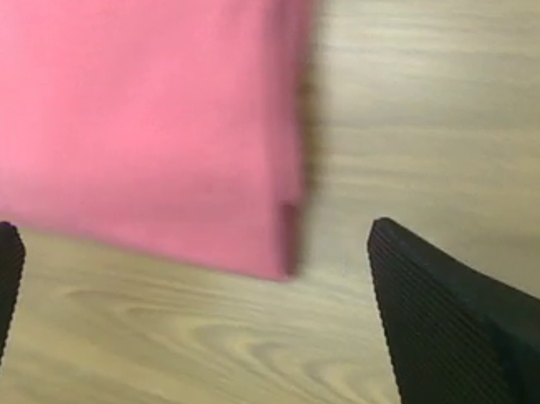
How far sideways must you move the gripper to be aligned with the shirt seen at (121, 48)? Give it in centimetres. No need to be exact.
Something like 4cm left.
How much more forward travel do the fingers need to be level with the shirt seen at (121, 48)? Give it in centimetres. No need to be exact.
16cm in the pointing direction.
